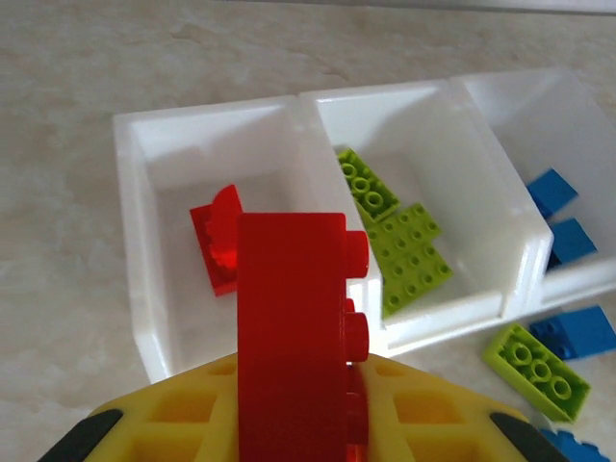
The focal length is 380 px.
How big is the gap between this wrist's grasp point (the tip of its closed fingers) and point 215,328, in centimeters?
18.1

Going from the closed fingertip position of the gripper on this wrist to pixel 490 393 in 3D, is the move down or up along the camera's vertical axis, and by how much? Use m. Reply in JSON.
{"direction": "down", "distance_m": 0.080}

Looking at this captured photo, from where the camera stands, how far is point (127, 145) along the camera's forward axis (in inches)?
8.98

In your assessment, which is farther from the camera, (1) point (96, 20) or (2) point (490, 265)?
(1) point (96, 20)

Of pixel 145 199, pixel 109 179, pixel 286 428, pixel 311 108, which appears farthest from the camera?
pixel 109 179

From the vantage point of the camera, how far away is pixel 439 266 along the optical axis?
0.279 meters

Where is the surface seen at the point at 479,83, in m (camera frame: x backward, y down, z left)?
(-0.294, -0.118, -0.139)

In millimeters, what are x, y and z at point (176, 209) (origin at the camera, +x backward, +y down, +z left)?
(-296, -19, 98)

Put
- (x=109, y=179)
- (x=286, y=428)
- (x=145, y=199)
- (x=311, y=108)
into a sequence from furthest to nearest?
1. (x=109, y=179)
2. (x=311, y=108)
3. (x=145, y=199)
4. (x=286, y=428)

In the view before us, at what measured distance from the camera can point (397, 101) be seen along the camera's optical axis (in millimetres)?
285

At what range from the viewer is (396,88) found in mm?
279

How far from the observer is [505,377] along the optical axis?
26.8cm

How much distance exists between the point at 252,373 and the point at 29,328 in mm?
251

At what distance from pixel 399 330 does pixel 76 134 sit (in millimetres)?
302

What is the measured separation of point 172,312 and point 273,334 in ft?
0.696

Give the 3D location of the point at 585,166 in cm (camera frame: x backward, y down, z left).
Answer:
(-31.5, -5.7, -23.9)

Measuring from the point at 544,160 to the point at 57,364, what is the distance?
0.425 m

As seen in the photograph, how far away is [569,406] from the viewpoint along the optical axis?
0.252 meters

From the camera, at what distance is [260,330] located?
69 mm

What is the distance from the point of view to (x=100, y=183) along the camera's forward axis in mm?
301

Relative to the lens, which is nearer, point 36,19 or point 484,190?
point 484,190

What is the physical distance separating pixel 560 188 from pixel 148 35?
0.414 metres

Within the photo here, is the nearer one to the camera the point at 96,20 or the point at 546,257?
the point at 546,257

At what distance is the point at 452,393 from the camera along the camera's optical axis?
7.0 cm

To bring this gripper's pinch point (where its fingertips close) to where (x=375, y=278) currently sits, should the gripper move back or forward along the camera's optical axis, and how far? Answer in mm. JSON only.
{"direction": "forward", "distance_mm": 117}

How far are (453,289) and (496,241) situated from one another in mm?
56

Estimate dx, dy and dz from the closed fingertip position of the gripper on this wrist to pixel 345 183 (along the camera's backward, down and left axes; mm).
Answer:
(-141, -66, -26)
